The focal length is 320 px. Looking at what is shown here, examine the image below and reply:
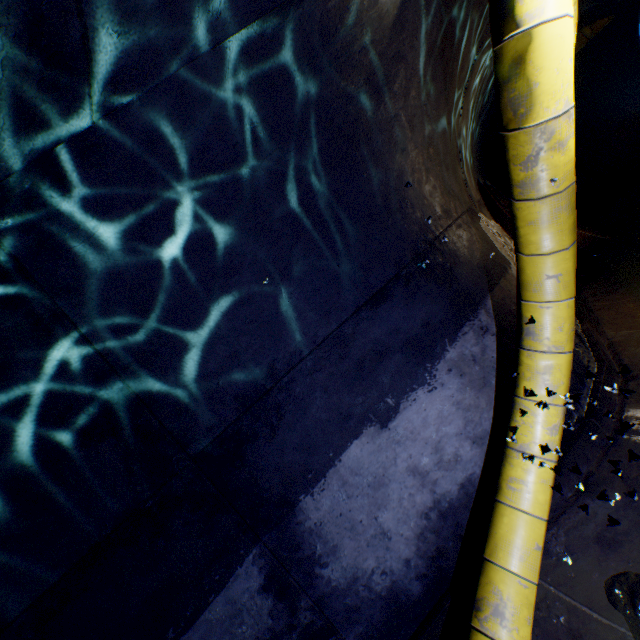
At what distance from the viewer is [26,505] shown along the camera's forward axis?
2213 millimetres

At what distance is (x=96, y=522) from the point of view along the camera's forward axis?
2434 mm

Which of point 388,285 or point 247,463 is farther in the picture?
point 388,285

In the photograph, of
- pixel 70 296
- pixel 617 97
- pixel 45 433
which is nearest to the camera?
pixel 70 296

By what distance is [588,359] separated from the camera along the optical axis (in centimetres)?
397

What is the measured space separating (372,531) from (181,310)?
266cm

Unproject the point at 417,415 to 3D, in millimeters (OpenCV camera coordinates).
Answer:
(988, 968, 3244)

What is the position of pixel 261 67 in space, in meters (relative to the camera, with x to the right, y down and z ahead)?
(-0.37, -1.60, 2.03)

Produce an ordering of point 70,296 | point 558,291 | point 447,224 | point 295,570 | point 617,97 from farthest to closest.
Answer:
point 617,97 → point 447,224 → point 295,570 → point 558,291 → point 70,296

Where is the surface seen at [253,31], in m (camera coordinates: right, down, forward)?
(-0.39, -1.67, 1.86)

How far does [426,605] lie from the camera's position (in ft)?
9.72

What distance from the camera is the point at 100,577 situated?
239cm

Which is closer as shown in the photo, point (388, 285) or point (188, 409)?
point (188, 409)

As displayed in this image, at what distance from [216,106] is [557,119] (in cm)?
216

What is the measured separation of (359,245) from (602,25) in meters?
11.1

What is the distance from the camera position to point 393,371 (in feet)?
10.7

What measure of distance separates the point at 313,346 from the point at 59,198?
2.17 meters

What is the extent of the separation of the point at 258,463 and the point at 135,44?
2.98 meters

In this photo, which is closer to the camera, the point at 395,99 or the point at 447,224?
the point at 395,99

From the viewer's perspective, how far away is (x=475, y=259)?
3.83 metres

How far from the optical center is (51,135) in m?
1.45

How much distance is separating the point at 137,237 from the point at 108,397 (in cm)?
125

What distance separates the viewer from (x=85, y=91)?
4.63 feet
